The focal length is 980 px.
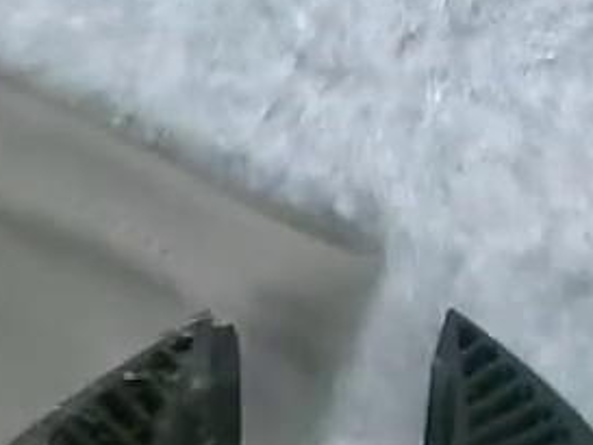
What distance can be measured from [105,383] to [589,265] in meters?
0.075

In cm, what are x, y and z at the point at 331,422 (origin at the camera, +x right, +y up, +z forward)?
(0.5, -3.1, 15.4)

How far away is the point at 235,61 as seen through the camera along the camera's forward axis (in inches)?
5.41

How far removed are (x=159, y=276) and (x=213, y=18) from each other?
0.039 meters

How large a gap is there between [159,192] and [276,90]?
0.022m

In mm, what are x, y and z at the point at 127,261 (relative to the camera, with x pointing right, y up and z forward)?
(-25, -6, 145)

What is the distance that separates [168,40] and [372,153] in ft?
0.108

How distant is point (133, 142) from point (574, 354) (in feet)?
0.244

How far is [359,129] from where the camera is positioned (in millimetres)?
141

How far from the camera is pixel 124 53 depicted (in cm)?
13.7

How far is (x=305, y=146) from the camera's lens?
14.1 cm

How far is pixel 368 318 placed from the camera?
149mm

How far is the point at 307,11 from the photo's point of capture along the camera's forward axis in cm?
13.6

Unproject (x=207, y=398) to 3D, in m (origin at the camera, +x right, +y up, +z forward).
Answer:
(-0.011, -0.022, 0.121)

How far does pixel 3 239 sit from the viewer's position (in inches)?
5.64

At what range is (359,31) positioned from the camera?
0.450ft

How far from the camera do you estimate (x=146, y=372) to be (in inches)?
4.71
